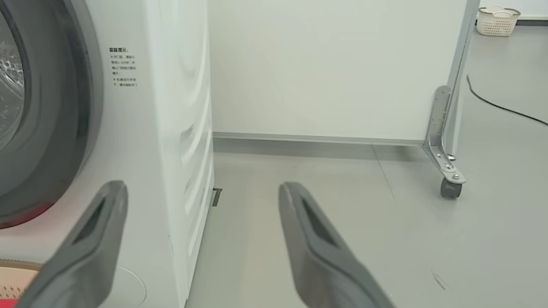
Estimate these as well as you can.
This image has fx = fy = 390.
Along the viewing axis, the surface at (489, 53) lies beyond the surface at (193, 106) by 1544 millimetres.
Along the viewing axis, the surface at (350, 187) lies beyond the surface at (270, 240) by 199 millimetres.
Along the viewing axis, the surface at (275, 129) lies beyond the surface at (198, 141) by 391 millimetres.
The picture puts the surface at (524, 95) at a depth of 1635 millimetres.
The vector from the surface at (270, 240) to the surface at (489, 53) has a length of 1837 millimetres.
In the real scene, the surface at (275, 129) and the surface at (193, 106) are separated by 472 millimetres, point to point.
